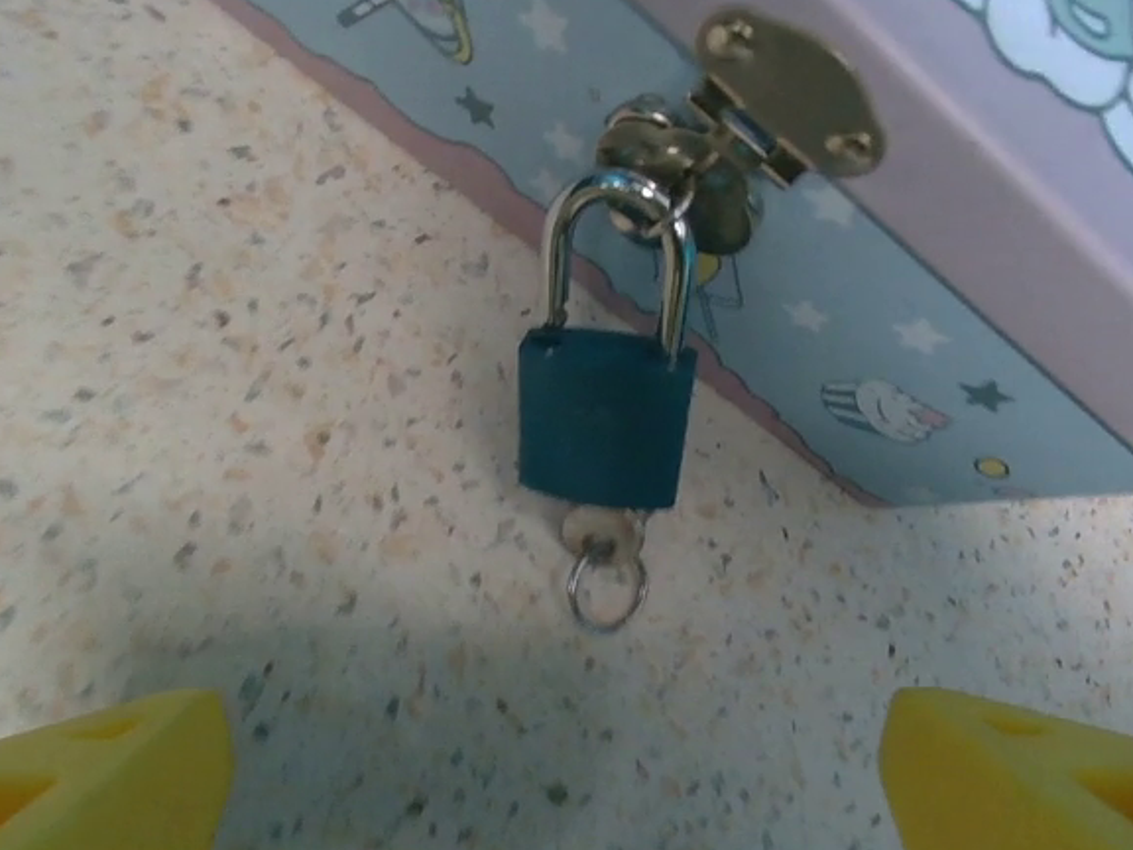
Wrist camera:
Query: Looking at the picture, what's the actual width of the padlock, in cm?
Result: 2.2 cm
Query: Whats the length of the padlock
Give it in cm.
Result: 4.8 cm
